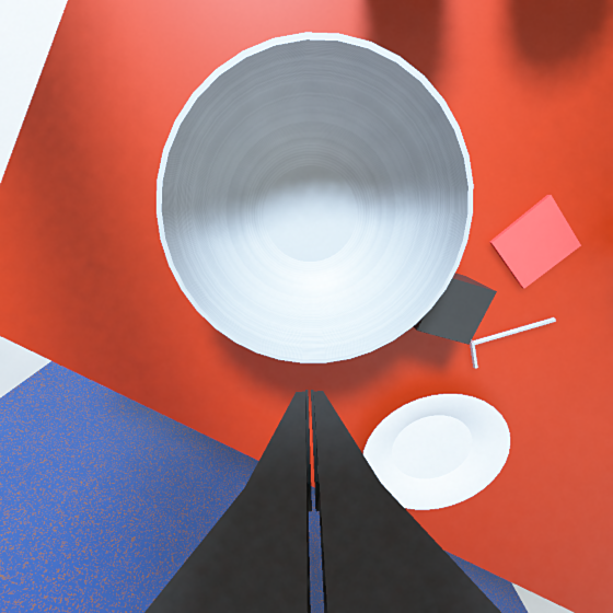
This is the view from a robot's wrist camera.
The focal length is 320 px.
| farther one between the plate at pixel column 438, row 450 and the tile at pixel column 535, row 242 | plate |
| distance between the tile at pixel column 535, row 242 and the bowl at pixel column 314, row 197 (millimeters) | 202 |
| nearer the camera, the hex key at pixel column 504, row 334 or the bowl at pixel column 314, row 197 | bowl |
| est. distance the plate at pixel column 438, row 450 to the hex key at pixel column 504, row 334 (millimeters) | 152 |
